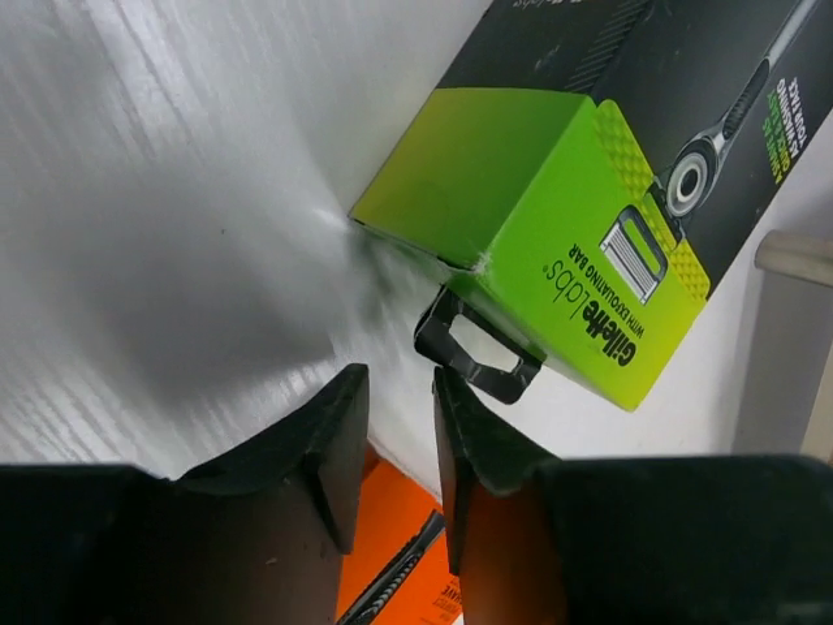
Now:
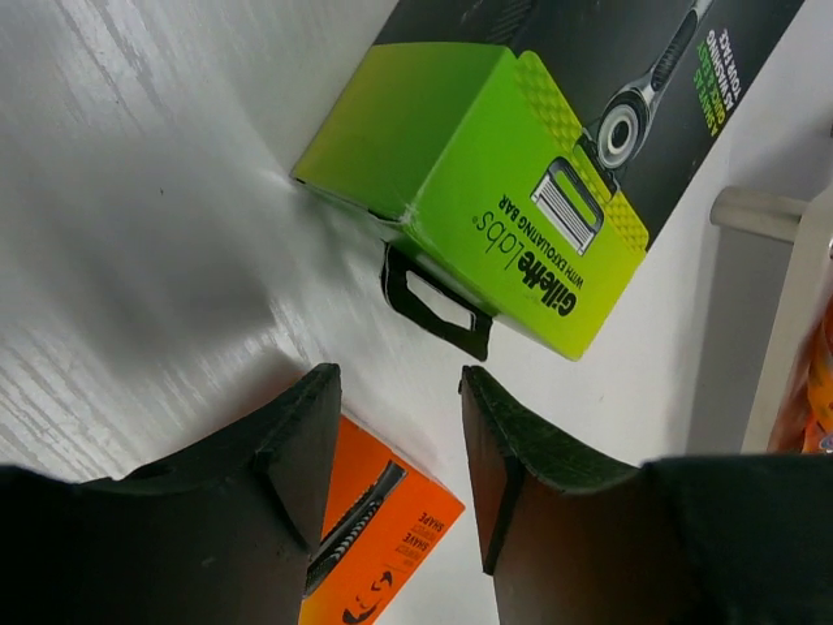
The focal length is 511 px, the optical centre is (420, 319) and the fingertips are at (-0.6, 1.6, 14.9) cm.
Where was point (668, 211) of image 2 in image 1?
[730, 259]
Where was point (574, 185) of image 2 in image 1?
[642, 233]
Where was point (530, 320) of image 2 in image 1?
[589, 370]
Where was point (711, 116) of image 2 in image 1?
[776, 164]
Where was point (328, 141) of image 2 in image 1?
[390, 183]
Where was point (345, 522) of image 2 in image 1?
[385, 574]
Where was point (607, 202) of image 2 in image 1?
[672, 250]
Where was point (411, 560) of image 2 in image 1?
[447, 616]
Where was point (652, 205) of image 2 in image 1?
[715, 253]
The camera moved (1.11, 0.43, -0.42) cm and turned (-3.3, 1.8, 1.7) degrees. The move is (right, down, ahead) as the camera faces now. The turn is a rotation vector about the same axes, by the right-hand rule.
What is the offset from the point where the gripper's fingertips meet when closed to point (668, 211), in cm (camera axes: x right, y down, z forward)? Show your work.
In image 1: (730, 259)
Lens distortion: small
Corrected for the turn = (730, 259) rotated by (3.3, -1.8, -1.7) degrees = (709, 221)
Parallax in x = 709 − 668 = 41 px
Pixels from centre = 709 − 420 = 289 px
Depth = (focal length × move right − pixels from centre × move ahead) / parallax = (511 × 1.11 − 289 × (-0.42)) / 41 = (567.21 − (-121.38)) / 41 = 688.59 / 41 = 16.8 cm
Right of the camera = (x − centre x) × depth / focal length = (668 − 420) × 16.8 / 511 = 8.2 cm
Down from the camera = (y − centre y) × depth / focal length = (211 − 319) × 16.8 / 511 = -3.6 cm
Offset = (right, down, depth) − fingertips = (8.2, -3.6, 16.8) − (-0.6, 1.6, 14.9) = (8.8, -5.2, 1.9) cm
Between the fingers? no
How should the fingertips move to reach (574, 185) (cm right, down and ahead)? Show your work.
In image 1: (642, 233)
Lens distortion: small
Corrected for the turn = (642, 233) rotated by (3.3, -1.8, -1.7) degrees = (623, 197)
Parallax in x = 623 − 574 = 49 px
Pixels from centre = 623 − 420 = 203 px
Depth = (focal length × move right − pixels from centre × move ahead) / parallax = (511 × 1.11 − 203 × (-0.42)) / 49 = (567.21 − (-85.26)) / 49 = 652.47 / 49 = 13.3 cm
Right of the camera = (x − centre x) × depth / focal length = (574 − 420) × 13.3 / 511 = 4.0 cm
Down from the camera = (y − centre y) × depth / focal length = (185 − 319) × 13.3 / 511 = -3.5 cm
Offset = (right, down, depth) − fingertips = (4.0, -3.5, 13.3) − (-0.6, 1.6, 14.9) = (4.6, -5.1, -1.6) cm
Between the fingers? no
